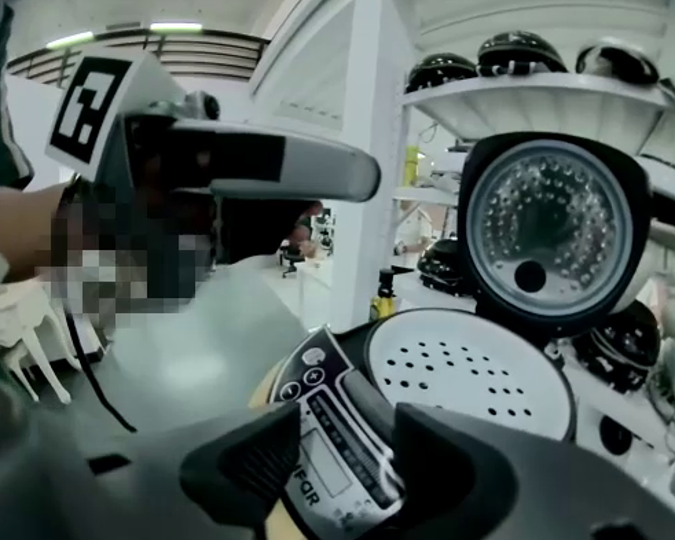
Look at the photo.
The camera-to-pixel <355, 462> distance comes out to 0.08 m.
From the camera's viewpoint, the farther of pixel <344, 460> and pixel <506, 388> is pixel <506, 388>.
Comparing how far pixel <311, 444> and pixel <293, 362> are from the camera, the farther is pixel <293, 362>.
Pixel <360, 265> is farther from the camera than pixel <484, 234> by 0.72 m.
